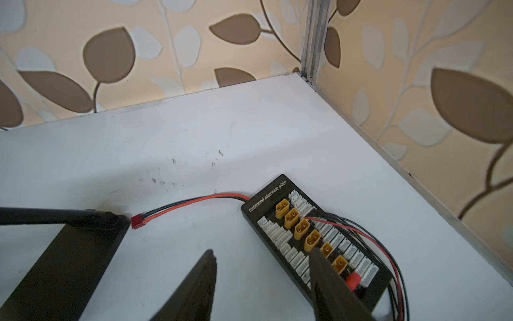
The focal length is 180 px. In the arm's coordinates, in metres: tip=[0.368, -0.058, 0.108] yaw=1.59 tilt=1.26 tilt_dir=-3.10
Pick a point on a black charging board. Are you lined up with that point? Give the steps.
Black charging board: at (299, 236)
Going straight down, the gripper lands at: (266, 298)
Offset right in the picture ≈ 0.034 m
Offset up in the picture ≈ 0.043 m
Picture right, in the arm's axes = (cos(yaw), sin(yaw)) = (cos(1.59), sin(1.59)) = (-0.019, 1.000)
Picture up, in the arm's axes = (-sin(yaw), cos(yaw)) = (-1.000, -0.019)
Move = offset right * picture right + offset up * picture up = 0.034 * (-0.019, 1.000) + 0.043 * (-1.000, -0.019) = (-0.044, 0.033) m
Goal = tip + move = (0.368, -0.058) + (-0.044, 0.033) = (0.324, -0.025) m
Distance to move = sqrt((-0.044)^2 + 0.033^2) = 0.055 m
Lined up (within 0.02 m)? 0.055 >= 0.02, so no
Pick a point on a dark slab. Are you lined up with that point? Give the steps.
Dark slab: at (63, 258)
Going straight down, the gripper lands at: (266, 298)
Offset right in the picture ≈ -0.212 m
Offset up in the picture ≈ 0.030 m
Picture right, in the arm's axes = (cos(yaw), sin(yaw)) = (cos(1.59), sin(1.59)) = (-0.019, 1.000)
Picture up, in the arm's axes = (-sin(yaw), cos(yaw)) = (-1.000, -0.019)
Move = offset right * picture right + offset up * picture up = -0.212 * (-0.019, 1.000) + 0.030 * (-1.000, -0.019) = (-0.026, -0.213) m
Goal = tip + move = (0.368, -0.058) + (-0.026, -0.213) = (0.342, -0.271) m
Distance to move = sqrt((-0.026)^2 + (-0.213)^2) = 0.215 m
Lined up (within 0.02 m)? 0.215 >= 0.02, so no
